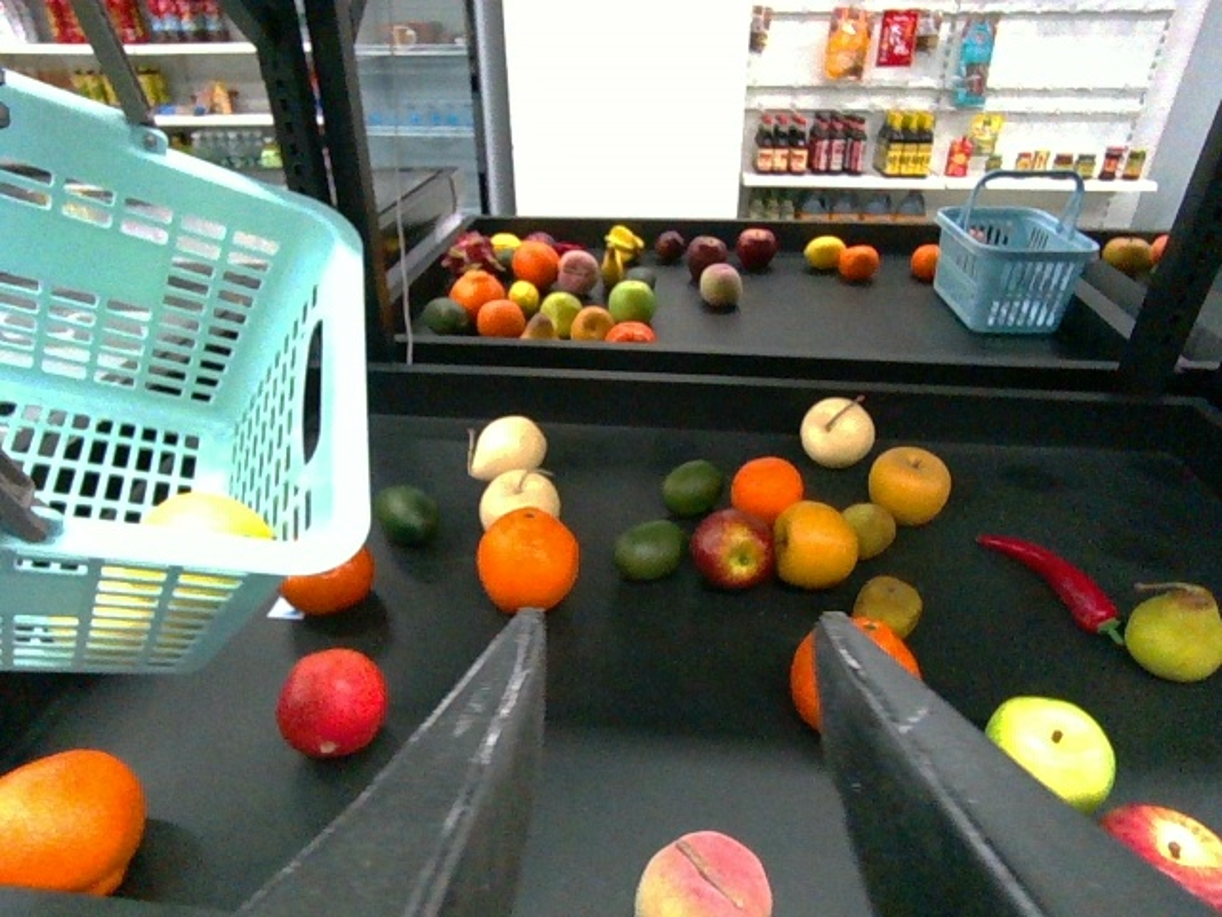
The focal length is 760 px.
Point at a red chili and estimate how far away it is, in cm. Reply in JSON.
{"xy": [1049, 575], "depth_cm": 76.0}
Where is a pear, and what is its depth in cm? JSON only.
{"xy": [1175, 633], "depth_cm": 62.5}
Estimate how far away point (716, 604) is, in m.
0.750
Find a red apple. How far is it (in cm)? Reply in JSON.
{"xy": [730, 547], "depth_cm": 74.0}
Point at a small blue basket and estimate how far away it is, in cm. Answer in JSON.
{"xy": [1016, 258], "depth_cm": 138.9}
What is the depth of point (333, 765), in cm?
59.6
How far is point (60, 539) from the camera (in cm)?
29.3
